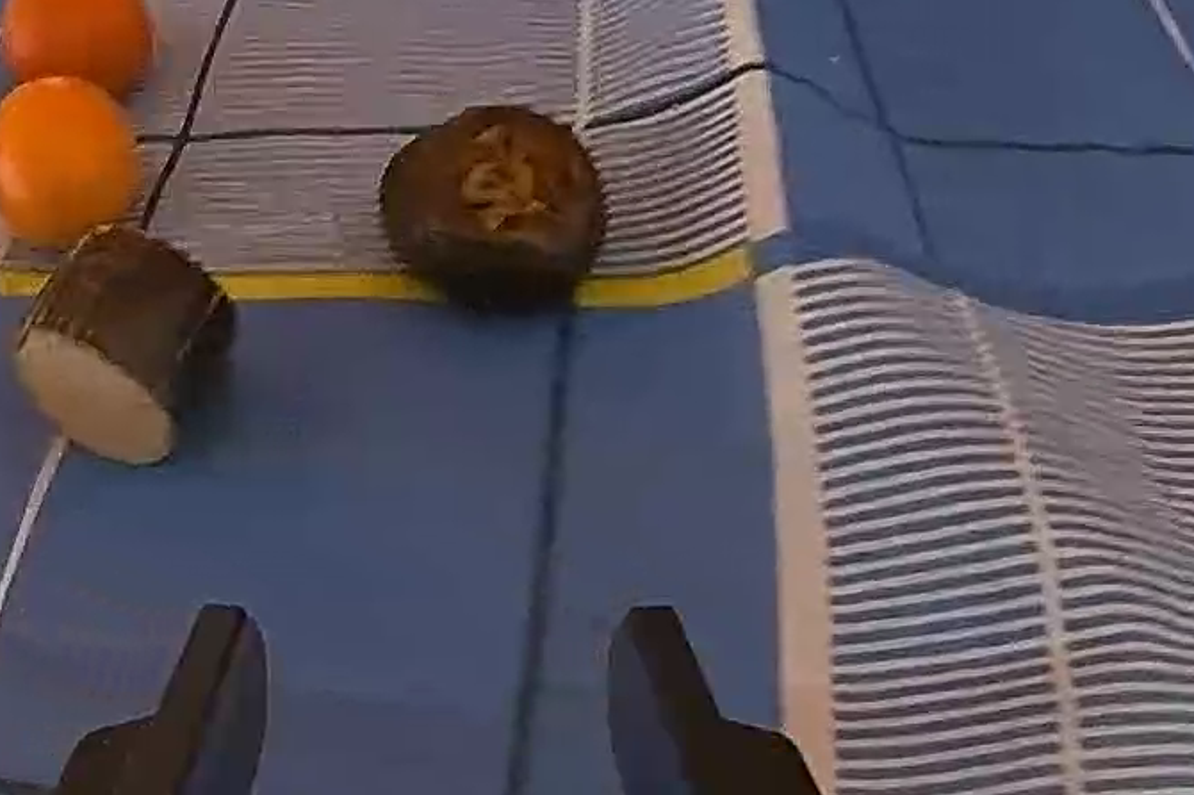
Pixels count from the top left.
### Let me check the distance from the orange located at (57, 148) to the dark round fruit located at (492, 204). Give it in centimeters. Answer in JSON.
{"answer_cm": 9.4}

### Wider than 7 centimetres? I mean the dark round fruit located at (492, 204). Answer in JSON.
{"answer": false}

### i need the depth for the blue cloth
Give it in centimeters. Answer in JSON.
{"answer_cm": 17.7}

